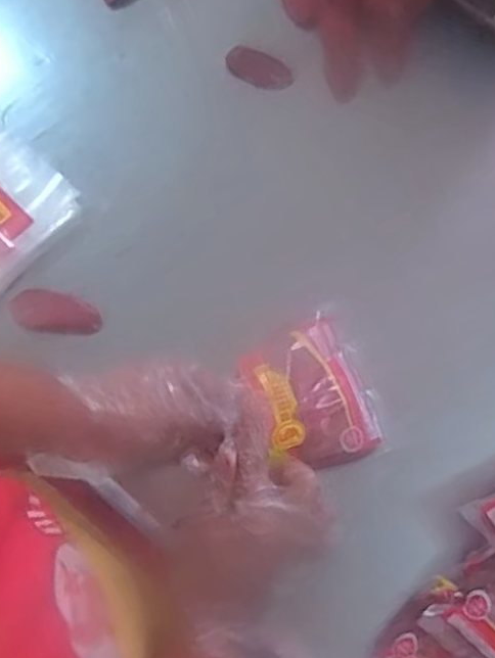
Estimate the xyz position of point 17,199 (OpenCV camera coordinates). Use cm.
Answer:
(-21.8, -12.2, 69.1)

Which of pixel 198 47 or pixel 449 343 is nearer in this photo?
pixel 449 343

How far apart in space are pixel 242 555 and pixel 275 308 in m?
0.257

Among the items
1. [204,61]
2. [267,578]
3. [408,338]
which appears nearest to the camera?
[267,578]

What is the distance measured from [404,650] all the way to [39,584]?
31.0 cm

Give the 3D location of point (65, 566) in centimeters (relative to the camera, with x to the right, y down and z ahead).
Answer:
(-10.8, 14.3, 41.1)

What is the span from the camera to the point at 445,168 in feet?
2.226

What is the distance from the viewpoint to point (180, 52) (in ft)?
2.491

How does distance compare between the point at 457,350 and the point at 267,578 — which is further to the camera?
the point at 457,350

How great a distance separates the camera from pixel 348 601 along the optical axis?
0.578 meters

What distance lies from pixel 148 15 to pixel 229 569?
23.20 inches

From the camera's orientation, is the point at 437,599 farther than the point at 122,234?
No

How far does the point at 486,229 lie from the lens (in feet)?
2.153

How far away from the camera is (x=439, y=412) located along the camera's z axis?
2.008 feet

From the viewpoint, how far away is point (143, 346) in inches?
26.22

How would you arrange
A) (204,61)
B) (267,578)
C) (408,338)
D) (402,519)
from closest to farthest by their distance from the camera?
(267,578) → (402,519) → (408,338) → (204,61)

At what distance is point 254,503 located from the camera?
0.523m

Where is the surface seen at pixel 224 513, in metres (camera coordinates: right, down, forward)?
(-0.017, 0.145, 0.528)

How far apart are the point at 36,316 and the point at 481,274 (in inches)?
16.84

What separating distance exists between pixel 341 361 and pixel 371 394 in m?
0.044

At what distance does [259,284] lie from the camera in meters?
0.685

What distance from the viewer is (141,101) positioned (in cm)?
74.2

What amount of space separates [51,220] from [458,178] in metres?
0.401
